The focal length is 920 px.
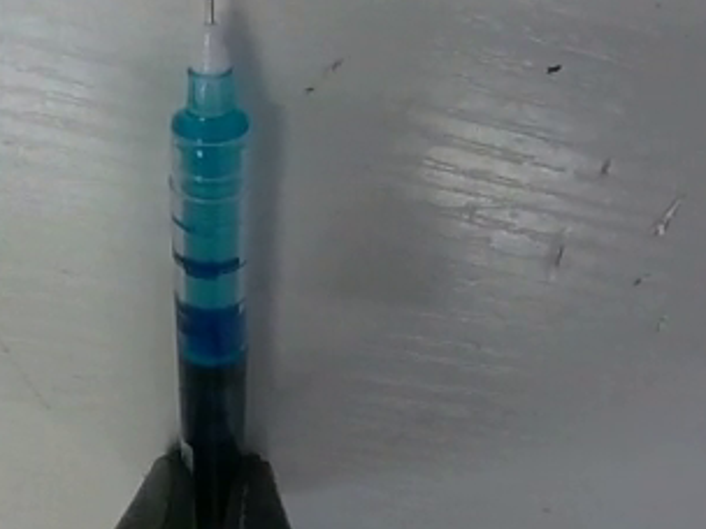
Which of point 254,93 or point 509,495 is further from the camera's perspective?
point 509,495

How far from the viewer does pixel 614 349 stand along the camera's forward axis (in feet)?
0.427

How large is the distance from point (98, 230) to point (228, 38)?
0.031 metres

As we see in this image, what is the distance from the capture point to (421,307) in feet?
0.411

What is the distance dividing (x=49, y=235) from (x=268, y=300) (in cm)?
3.0

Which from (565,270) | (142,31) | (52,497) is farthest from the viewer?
(52,497)

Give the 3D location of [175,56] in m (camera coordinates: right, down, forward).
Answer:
(-0.020, -0.023, 0.104)

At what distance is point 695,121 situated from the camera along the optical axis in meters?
0.111

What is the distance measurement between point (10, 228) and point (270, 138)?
1.45 inches

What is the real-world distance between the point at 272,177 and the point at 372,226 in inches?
0.56

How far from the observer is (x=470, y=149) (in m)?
0.112

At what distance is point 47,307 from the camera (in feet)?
0.407

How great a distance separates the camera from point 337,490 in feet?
0.481

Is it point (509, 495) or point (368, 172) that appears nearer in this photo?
point (368, 172)

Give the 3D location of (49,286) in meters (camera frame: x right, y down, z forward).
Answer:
(-0.042, 0.003, 0.122)

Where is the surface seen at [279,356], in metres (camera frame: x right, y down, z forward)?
(-0.011, 0.013, 0.130)

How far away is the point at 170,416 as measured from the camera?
13.6cm

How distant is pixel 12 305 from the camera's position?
124 mm

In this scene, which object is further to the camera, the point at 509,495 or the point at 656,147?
the point at 509,495

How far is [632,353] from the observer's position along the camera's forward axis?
0.428ft

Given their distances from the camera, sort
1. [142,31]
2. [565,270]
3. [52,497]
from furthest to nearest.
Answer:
[52,497] → [565,270] → [142,31]

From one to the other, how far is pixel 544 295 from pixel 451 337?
1.4 centimetres
